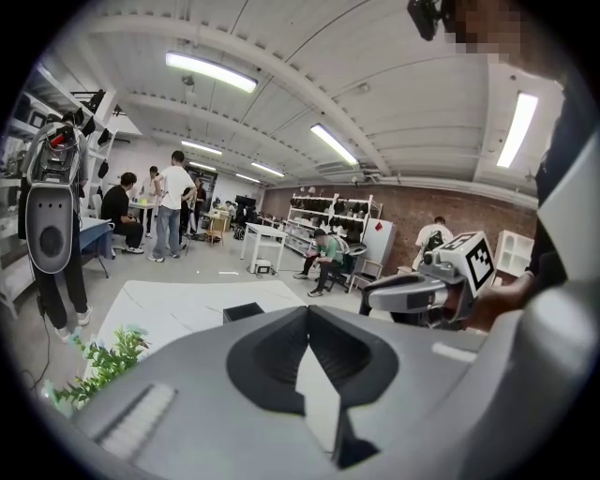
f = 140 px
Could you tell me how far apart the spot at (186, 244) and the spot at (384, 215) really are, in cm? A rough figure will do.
It's about 461 cm.

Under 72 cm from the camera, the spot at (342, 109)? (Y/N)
N

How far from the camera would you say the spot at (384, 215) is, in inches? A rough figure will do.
Maybe 124 in.

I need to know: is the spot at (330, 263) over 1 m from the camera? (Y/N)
Y

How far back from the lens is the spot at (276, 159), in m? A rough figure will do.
Maybe 4.32 m.

